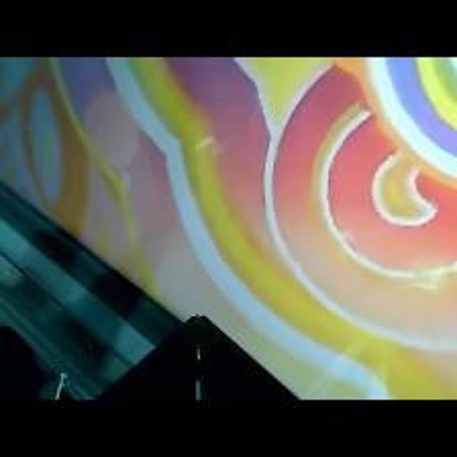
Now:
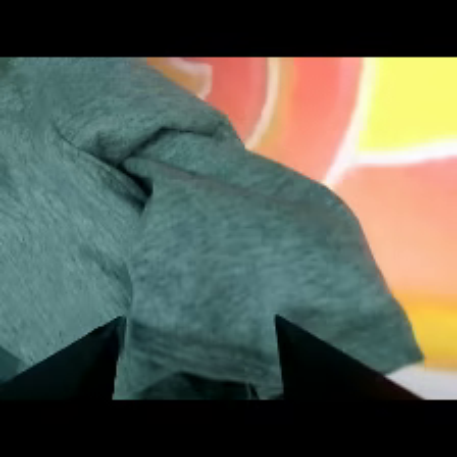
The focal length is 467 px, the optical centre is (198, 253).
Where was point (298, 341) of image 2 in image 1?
on the gripper
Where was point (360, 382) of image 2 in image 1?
on the gripper
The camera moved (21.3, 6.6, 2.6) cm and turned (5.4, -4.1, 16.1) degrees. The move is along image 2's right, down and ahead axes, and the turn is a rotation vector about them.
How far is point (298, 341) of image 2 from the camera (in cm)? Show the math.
Same point in image 1: it moves with the camera, so can't triangulate
Estimated depth ≈ 16.7 cm
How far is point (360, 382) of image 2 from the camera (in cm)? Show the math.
Same point in image 1: it moves with the camera, so can't triangulate
Estimated depth ≈ 13.3 cm
